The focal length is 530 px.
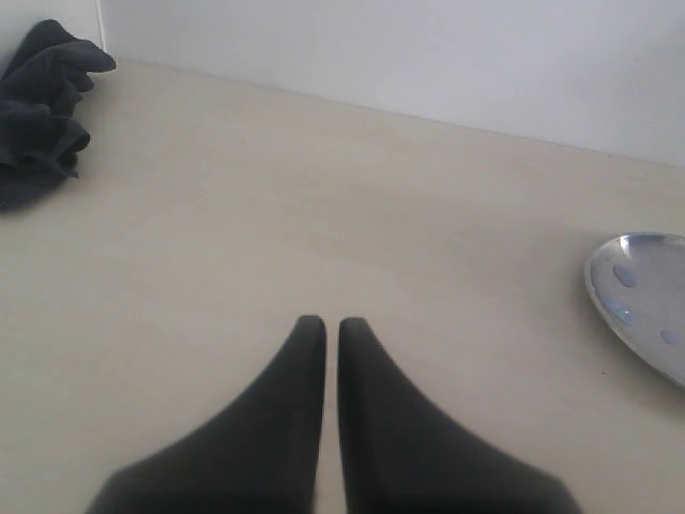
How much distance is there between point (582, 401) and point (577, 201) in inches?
10.20

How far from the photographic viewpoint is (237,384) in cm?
30.7

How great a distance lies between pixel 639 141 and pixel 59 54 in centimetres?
63.8

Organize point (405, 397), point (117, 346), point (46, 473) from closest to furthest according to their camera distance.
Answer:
point (405, 397) → point (46, 473) → point (117, 346)

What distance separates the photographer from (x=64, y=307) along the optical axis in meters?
0.34

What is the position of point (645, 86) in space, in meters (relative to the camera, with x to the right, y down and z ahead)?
(0.334, -0.160, 0.581)

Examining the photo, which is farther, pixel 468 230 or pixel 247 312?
pixel 468 230

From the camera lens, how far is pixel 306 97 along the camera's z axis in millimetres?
660

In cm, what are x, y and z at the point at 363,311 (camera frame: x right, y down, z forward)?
(1.6, 5.4, 36.8)

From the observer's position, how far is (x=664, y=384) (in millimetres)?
347

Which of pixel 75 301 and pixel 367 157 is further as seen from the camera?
pixel 367 157

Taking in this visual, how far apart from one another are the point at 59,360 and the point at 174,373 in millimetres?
66

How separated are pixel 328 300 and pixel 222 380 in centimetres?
9.6

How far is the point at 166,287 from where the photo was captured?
1.187ft

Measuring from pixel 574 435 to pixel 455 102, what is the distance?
1.387 feet

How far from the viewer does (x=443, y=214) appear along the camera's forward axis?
48.2cm

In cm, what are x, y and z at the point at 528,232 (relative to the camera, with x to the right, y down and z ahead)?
(16.9, 0.0, 47.4)

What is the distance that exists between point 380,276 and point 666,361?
7.90 inches

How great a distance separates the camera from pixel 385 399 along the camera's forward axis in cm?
8.0

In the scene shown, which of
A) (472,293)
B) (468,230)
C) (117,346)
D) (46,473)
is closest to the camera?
(46,473)

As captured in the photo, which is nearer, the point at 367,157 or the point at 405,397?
the point at 405,397

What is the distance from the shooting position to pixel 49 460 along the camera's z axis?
0.851 feet

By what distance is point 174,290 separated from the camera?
0.36m
